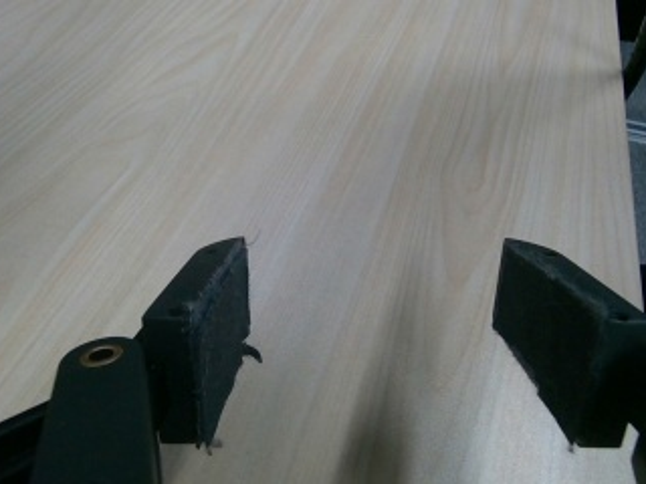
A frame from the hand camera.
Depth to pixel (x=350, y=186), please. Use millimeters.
That's 204 millimeters.

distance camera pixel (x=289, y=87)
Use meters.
The camera is 0.250 meters from pixel (x=289, y=87).

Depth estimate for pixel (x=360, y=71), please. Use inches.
Roughly 10.2 inches from the viewpoint.

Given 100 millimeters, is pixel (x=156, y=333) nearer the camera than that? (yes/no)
Yes.

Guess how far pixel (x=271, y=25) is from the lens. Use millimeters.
Estimated at 294 millimeters.

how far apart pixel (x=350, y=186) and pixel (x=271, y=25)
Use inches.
My estimate is 6.2 inches.

